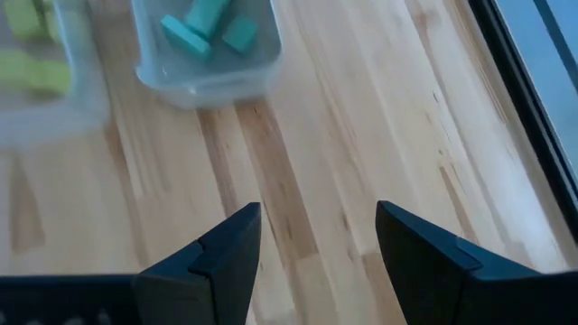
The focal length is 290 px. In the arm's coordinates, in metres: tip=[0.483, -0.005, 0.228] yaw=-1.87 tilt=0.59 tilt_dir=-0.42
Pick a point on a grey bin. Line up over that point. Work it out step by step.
Grey bin: pixel (203, 81)
Where the gripper would land: (287, 224)
Offset right in the image ≈ -0.084 m
Offset up in the image ≈ 0.128 m
Image right, in the arm's axes = (cos(yaw), sin(yaw)) = (cos(-1.87), sin(-1.87)) = (-0.295, -0.956)
Image up, in the arm's axes = (-sin(yaw), cos(yaw)) = (0.956, -0.295)
Move = offset right · image right + offset up · image up = -0.084 · (-0.295, -0.956) + 0.128 · (0.956, -0.295) = (0.147, 0.043) m
New position = tip + move = (0.483, -0.005) + (0.147, 0.043) = (0.630, 0.038) m
Length of the move = √(0.147² + 0.043²) = 0.153 m
Lined up before the move (within 0.02 m)? 0.153 ≥ 0.02, so no
